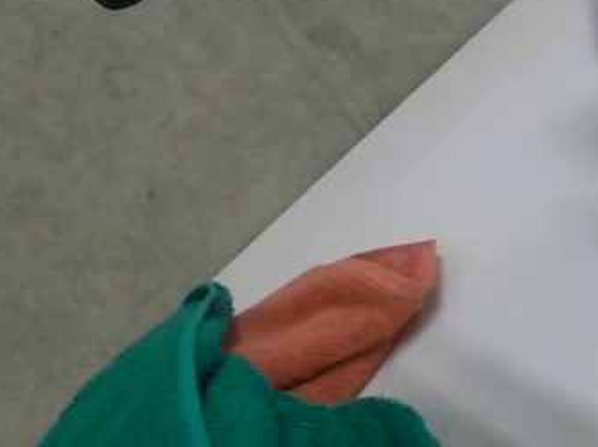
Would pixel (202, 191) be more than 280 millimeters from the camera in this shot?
yes
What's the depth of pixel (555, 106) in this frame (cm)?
47.2 centimeters
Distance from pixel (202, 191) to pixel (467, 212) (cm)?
32.7 centimeters
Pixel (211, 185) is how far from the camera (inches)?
27.6 inches
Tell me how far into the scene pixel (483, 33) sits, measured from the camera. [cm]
74.6 centimeters
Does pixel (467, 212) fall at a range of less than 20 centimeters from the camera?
no
